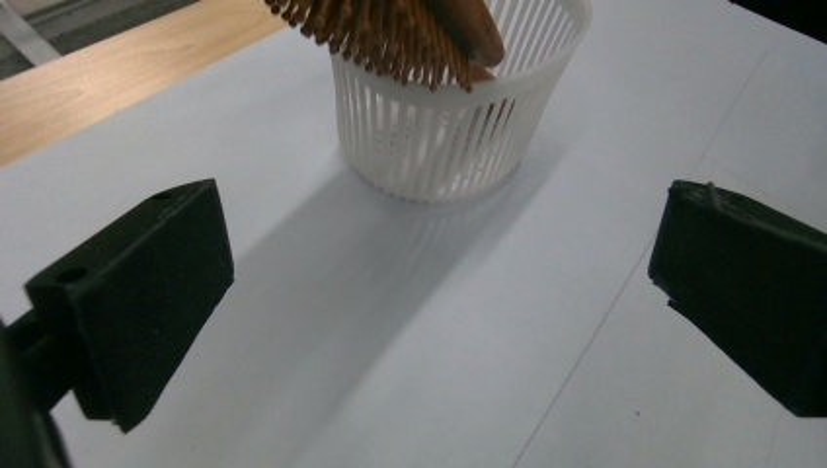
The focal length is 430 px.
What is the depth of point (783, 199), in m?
0.29
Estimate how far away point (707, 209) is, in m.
0.07
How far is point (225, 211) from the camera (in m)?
0.23
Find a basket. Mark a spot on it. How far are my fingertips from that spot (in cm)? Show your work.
Where the fingertips would meet: at (432, 215), depth ≈ 10.8 cm
Basket: at (435, 145), depth ≈ 20.5 cm
Forward = object depth - fingertip depth = 20.5 - 10.8 = 9.7 cm
Right of the fingertips ≈ 0.6 cm
Down from the fingertips ≈ -3.8 cm
Total distance = sqrt(forward^2 + right^2 + down^2) = sqrt(9.7^2 + 0.6^2 + (-3.8)^2) = 10.4 cm
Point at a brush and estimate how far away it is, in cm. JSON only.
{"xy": [424, 41], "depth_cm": 14.1}
